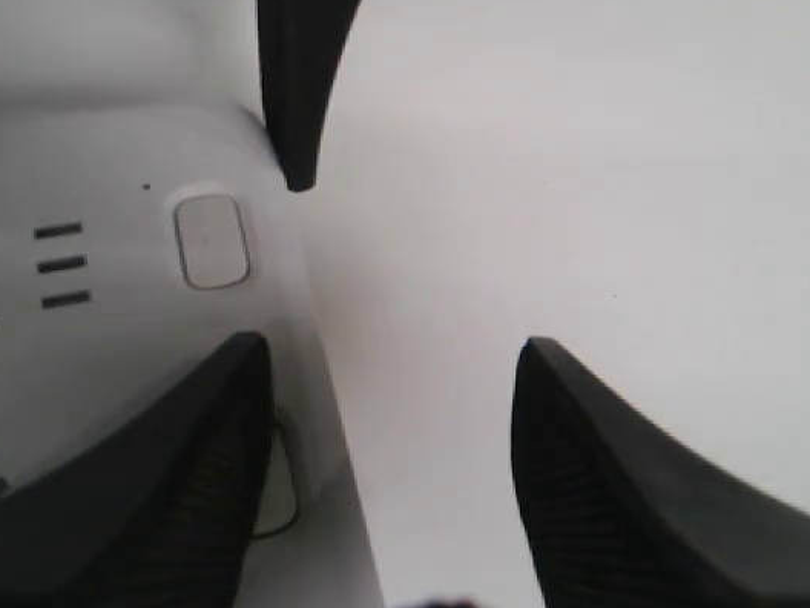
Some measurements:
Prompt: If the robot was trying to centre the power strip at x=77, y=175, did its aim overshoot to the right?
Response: yes

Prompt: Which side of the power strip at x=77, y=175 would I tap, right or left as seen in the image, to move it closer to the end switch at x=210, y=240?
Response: left

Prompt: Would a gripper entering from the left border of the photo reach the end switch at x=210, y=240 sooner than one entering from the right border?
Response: yes

